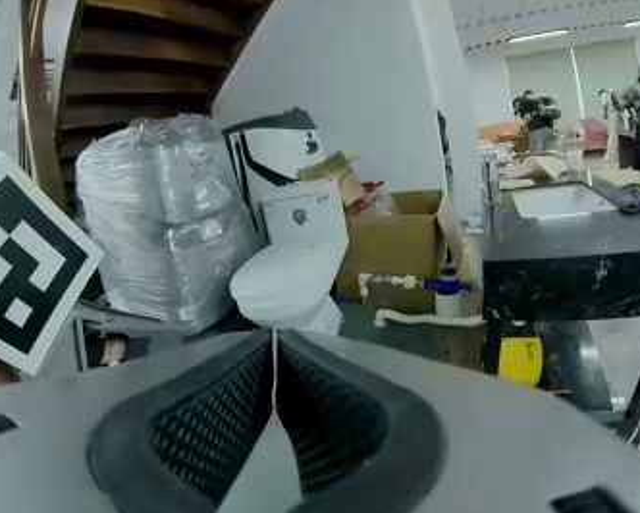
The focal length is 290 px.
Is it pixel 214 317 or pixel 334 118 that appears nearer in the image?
pixel 214 317

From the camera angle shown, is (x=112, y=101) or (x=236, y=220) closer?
(x=236, y=220)

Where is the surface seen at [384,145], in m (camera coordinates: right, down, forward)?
(0.446, -0.715, 1.843)

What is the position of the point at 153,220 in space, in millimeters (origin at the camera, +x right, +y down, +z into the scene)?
(-655, -120, 1031)

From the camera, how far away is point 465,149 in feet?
7.579

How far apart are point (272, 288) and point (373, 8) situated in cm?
186.8

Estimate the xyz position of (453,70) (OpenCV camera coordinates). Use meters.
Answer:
(1.196, -1.488, 2.078)

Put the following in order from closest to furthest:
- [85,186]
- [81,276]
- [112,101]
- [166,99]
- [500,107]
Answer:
[81,276], [85,186], [112,101], [166,99], [500,107]

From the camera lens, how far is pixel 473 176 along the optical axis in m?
2.372

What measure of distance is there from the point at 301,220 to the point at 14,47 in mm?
3691

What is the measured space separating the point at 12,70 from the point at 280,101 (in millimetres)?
3496

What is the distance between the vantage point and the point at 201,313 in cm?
121.1

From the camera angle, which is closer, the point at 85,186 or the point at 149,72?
the point at 85,186

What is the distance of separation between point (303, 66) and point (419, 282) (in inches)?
64.90

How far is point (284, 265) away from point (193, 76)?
193.6cm

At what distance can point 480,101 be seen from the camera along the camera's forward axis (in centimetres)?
533.8

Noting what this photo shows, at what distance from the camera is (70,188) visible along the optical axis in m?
1.635

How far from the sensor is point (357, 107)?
5.929 feet

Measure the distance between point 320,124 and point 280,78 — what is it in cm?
51.2

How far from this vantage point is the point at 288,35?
5.812 ft

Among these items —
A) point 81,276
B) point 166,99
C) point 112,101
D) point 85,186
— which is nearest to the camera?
point 81,276

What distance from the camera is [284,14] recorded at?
1706 mm

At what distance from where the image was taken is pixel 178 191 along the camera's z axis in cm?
106.9
